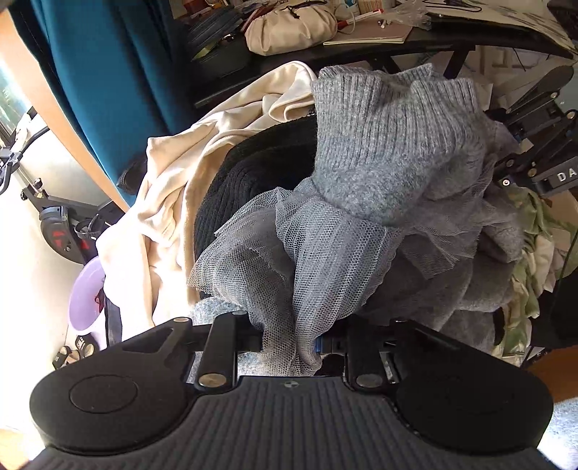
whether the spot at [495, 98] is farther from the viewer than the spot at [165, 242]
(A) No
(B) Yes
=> B
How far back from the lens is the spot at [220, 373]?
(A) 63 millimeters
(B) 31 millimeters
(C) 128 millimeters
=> A
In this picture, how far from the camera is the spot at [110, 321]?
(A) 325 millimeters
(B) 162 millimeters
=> A
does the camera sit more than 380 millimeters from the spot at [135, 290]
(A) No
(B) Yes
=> A
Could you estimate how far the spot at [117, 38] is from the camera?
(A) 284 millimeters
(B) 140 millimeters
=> A
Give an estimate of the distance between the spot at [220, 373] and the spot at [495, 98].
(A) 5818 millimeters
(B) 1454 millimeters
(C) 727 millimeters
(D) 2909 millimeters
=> B
